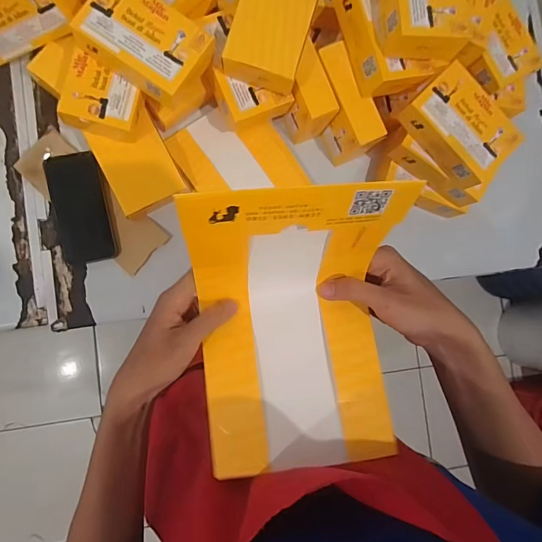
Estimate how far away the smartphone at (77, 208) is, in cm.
62.8
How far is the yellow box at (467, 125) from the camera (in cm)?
59.6
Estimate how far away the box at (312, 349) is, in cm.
29.6
